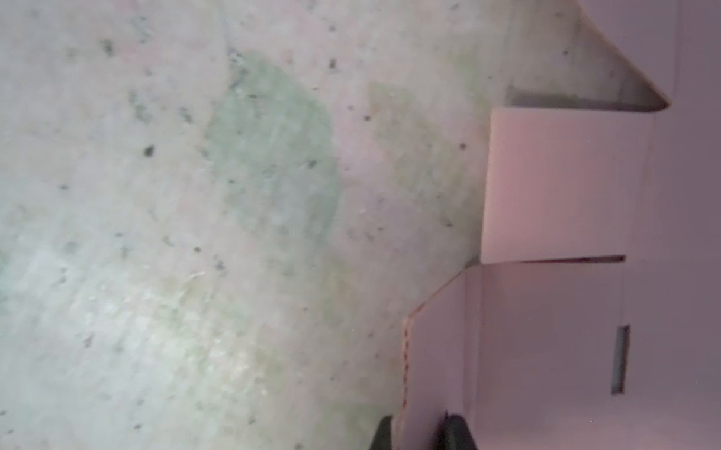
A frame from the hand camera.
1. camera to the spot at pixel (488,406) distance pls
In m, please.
around 0.108 m
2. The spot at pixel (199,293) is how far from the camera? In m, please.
around 0.108 m
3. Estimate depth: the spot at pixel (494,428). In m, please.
around 0.109 m
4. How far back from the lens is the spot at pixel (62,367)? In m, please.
around 0.111 m
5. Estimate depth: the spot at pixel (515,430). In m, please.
around 0.109 m
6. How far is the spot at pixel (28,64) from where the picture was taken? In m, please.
around 0.100 m
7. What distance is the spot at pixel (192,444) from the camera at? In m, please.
around 0.114 m
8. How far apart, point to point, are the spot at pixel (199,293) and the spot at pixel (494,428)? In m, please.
around 0.085 m
